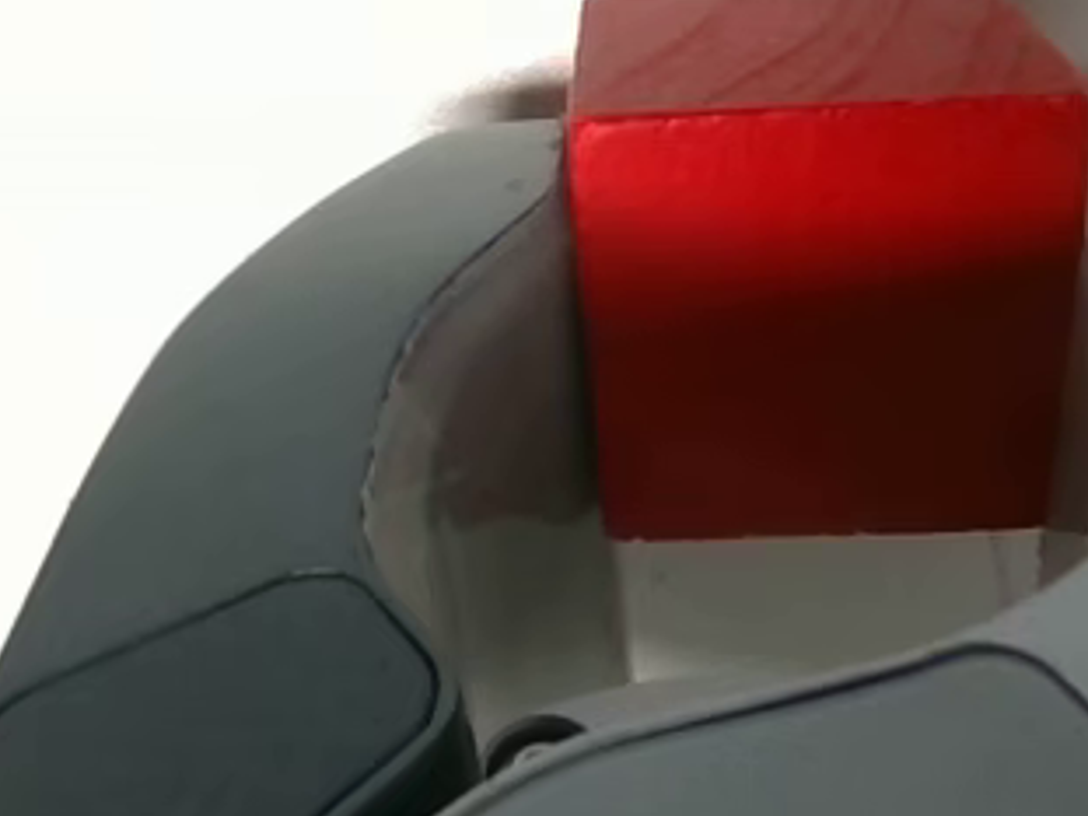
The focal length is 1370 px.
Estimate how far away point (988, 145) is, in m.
0.100
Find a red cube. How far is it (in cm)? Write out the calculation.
Location: (827, 173)
Edges: (577, 261), (1080, 247)
Size in pixels = sqrt((1080 - 577)^2 + (261 - 247)^2) = 503 px
Real size: about 3.8 cm
Distance = focal length * real size / size in pixels = 1370 * 3.8 / 503 = 10.3 cm
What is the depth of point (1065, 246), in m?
0.103
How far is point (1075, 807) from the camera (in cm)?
5.6
